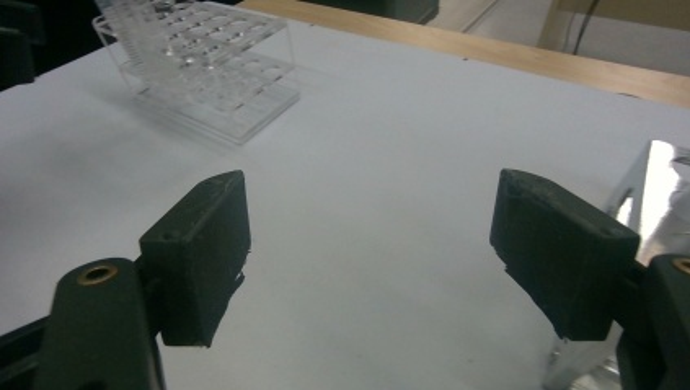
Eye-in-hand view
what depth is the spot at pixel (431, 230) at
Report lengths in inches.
8.8in
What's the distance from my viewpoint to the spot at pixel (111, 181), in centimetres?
27.4cm
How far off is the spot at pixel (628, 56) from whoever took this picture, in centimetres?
163.7cm
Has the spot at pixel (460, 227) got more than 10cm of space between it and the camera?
yes
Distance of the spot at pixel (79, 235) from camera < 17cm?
no
